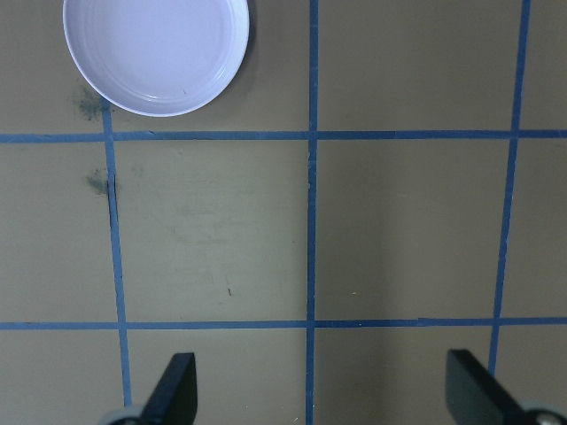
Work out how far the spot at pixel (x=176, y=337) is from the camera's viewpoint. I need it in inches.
~20.9 inches
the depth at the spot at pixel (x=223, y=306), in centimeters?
~52.4 centimeters
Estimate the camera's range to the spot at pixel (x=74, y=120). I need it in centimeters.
~48.1 centimeters
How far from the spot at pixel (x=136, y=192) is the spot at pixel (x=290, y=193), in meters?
~0.186 meters
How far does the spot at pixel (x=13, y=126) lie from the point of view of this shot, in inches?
~19.0 inches
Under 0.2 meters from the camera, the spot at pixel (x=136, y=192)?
No
